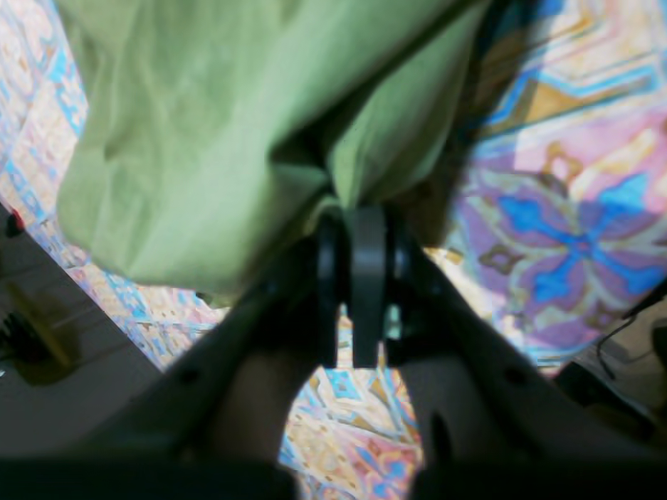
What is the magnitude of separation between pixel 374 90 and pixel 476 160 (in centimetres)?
6.4

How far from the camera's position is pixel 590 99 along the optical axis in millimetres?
116

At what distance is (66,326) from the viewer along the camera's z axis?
2321mm

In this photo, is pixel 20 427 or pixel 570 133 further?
pixel 20 427

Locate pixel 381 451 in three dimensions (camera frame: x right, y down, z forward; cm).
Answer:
(3.8, 15.8, 29.8)

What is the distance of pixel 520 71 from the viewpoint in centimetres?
12.6

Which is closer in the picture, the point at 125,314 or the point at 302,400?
the point at 302,400

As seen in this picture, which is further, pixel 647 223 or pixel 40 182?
pixel 40 182

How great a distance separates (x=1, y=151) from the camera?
0.63 m

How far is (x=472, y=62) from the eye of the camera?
0.442 ft

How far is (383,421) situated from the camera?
0.909 ft

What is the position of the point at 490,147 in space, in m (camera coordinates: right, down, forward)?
(0.060, -0.039, 0.144)

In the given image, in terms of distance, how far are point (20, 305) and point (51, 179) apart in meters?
2.37

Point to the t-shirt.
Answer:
(198, 134)

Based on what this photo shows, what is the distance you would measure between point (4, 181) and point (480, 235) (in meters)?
0.85

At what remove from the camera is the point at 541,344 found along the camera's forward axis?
16.5 centimetres

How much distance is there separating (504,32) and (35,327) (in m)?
2.75

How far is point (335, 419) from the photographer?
327 millimetres
